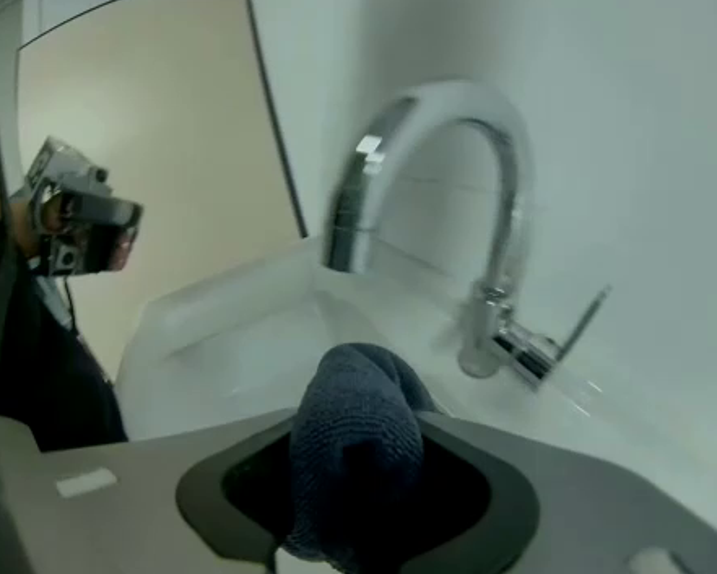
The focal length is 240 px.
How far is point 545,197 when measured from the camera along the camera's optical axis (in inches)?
7.23

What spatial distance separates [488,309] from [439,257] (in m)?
0.151

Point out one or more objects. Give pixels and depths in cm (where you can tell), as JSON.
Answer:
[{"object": "faucet", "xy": [503, 244], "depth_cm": 16.9}, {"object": "cloth", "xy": [356, 456]}]

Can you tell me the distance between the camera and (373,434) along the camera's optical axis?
63 millimetres

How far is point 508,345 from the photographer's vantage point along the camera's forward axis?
0.199m

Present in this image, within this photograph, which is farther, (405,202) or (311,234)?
(311,234)

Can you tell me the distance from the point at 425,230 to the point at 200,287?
0.493m

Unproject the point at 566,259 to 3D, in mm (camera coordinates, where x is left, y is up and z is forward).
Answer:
(-191, 26, 185)

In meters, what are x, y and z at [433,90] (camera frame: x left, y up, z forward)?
(-0.032, 0.084, 0.085)

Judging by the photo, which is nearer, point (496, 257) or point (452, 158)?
point (496, 257)

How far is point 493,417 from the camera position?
217mm

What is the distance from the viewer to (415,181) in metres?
0.327

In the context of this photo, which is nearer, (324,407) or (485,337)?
(324,407)

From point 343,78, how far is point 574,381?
564 millimetres

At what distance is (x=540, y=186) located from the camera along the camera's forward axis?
0.603 feet

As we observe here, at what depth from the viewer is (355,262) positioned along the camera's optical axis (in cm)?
11.4

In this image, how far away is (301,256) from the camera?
0.591 m

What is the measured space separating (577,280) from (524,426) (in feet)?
0.498
